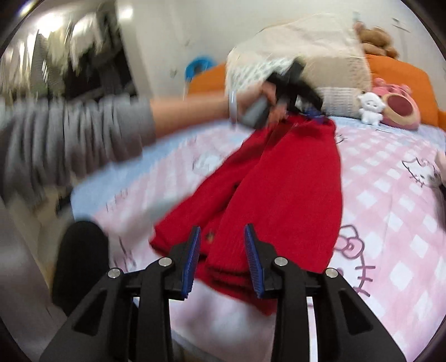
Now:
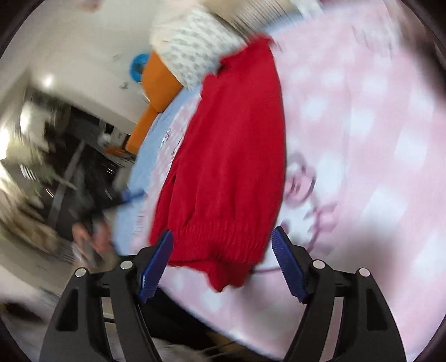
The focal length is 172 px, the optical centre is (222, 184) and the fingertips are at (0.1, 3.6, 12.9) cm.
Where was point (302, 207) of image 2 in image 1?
[353, 260]
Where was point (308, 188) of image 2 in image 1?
[359, 251]
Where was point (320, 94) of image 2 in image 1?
[371, 190]
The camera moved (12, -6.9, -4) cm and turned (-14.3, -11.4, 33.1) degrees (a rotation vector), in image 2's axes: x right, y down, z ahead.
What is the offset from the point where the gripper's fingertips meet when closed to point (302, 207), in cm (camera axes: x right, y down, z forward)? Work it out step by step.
In image 1: (353, 260)
Lens distortion: too large to triangulate
Estimated depth ≈ 15.8 cm
Right of the camera ≈ 8.0 cm
Down from the camera ≈ 2.2 cm
From the fingertips = (right, down, depth) - fingertips = (8.0, 2.2, 15.8) - (0.1, 3.6, 12.9) = (7.9, -1.4, 2.9) cm
Between the fingers? no
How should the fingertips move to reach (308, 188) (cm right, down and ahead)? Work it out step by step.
In image 1: (359, 251)
Lens distortion: too large to triangulate
Estimated depth ≈ 16.0 cm
Right of the camera ≈ 8.8 cm
Down from the camera ≈ 0.4 cm
From the fingertips = (right, down, depth) - fingertips = (8.8, 0.4, 16.0) - (0.1, 3.6, 12.9) = (8.7, -3.2, 3.1) cm
Between the fingers? no
